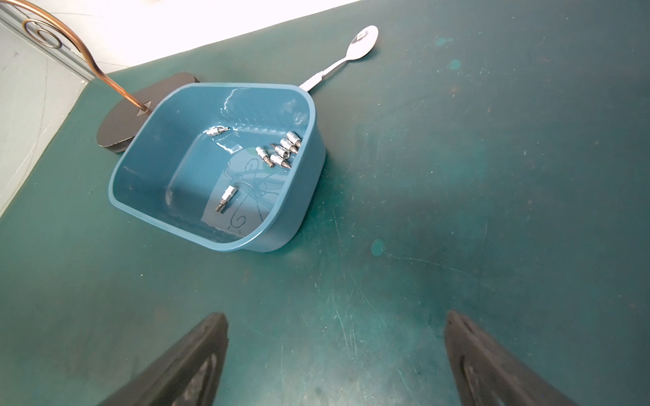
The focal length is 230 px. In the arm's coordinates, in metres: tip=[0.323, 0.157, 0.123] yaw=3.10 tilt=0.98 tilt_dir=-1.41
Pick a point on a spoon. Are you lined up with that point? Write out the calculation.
Spoon: pixel (362, 44)
Spot straight below the gripper: (368, 330)
Gap right in the image ≈ 0.018 m, ignoring height (the point only appears left of the landing spot because of the viewpoint)
Gap up in the image ≈ 0.330 m
Image right, in the arm's axes = (cos(yaw), sin(yaw)) = (cos(3.10), sin(3.10)) = (-0.999, 0.042)
Image up, in the arm's axes = (-sin(yaw), cos(yaw)) = (-0.042, -0.999)
Move = gap right × image right + gap up × image up = 0.018 × (-0.999, 0.042) + 0.330 × (-0.042, -0.999) = (-0.032, -0.329) m
New position = tip + move = (0.323, 0.157) + (-0.032, -0.329) = (0.291, -0.172) m
Distance to move = √((-0.032)² + (-0.329)²) = 0.331 m
Lined up (within 0.02 m)? 0.331 ≥ 0.02, so no
